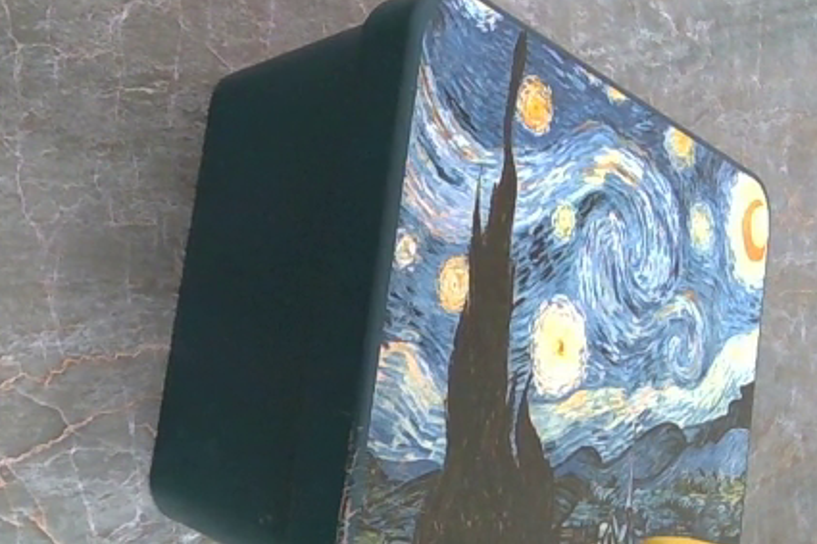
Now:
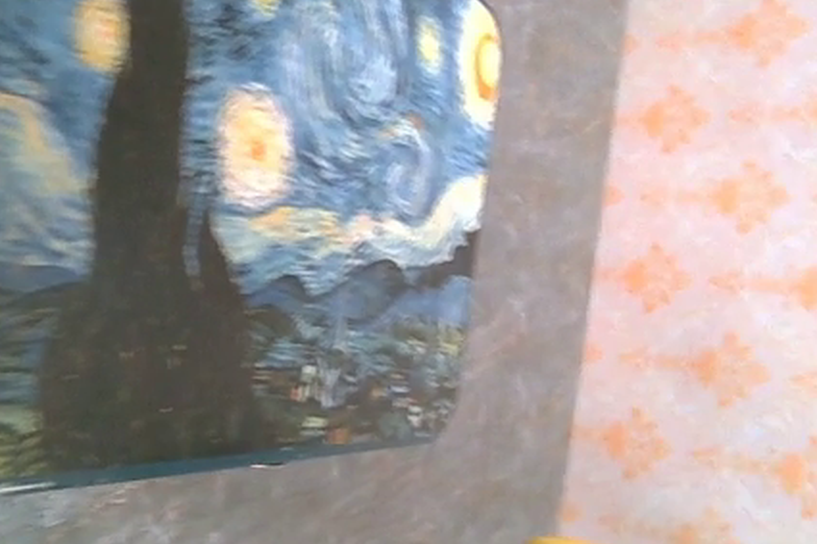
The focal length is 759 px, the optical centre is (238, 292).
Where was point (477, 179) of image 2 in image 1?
[750, 335]
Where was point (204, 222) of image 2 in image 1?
[522, 412]
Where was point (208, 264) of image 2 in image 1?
[526, 445]
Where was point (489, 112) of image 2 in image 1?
[759, 270]
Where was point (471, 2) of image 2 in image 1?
[738, 177]
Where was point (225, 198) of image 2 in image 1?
[537, 391]
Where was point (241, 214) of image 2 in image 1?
[548, 401]
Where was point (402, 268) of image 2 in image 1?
[681, 428]
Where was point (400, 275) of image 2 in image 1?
[680, 435]
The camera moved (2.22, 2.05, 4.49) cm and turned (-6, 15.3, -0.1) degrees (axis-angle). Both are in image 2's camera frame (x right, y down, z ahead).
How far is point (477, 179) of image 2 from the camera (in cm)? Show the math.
Same point in image 1: (750, 335)
Lens distortion: small
Corrected for the turn = (750, 335) rotated by (6, -15.3, 0.1) degrees = (495, 255)
Disparity in y = 255 - 179 = 76 px
Pixels from centre = 255 - 292 = -37 px
Depth = (focal length * move down - pixels from centre * move ahead) / disparity = (759 * 2.05 - (-37) * 4.49) / 76 = (1555.95 - (-166.13)) / 76 = 1722.08 / 76 = 22.7 cm
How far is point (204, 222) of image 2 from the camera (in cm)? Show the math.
Same point in image 1: (522, 412)
Lens distortion: small
Corrected for the turn = (522, 412) rotated by (6, -15.3, 0.1) degrees = (305, 327)
Disparity in y = 327 - 222 = 105 px
Pixels from centre = 327 - 292 = 35 px
Depth = (focal length * move down - pixels from centre * move ahead) / disparity = (759 * 2.05 - 35 * 4.49) / 105 = (1555.95 - 157.15) / 105 = 1398.8 / 105 = 13.3 cm
